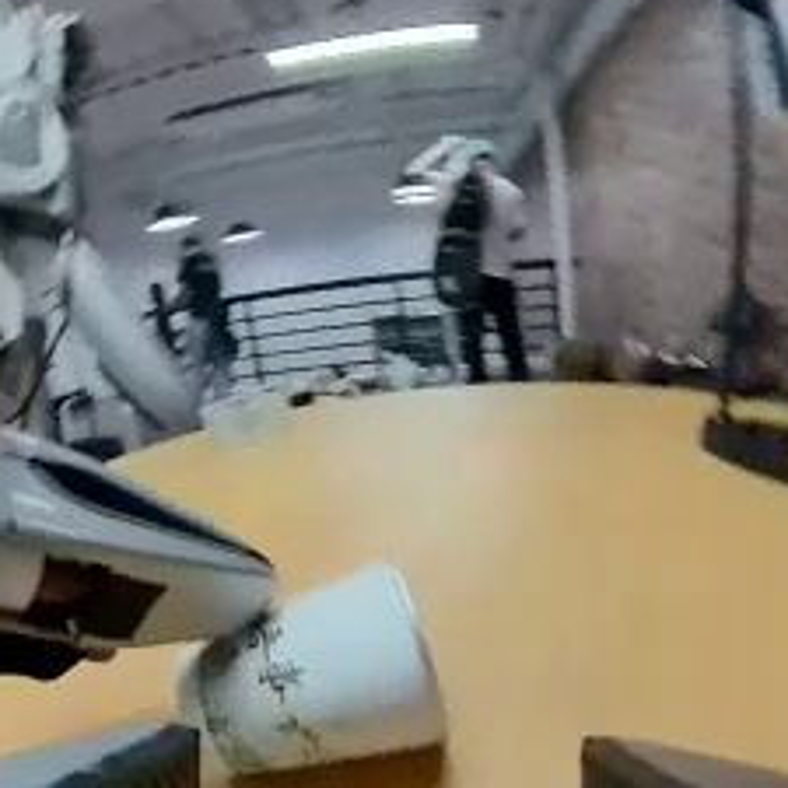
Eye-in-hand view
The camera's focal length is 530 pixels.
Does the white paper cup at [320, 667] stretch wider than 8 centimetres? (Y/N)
N.

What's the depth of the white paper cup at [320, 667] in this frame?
Roughly 16.9 centimetres.

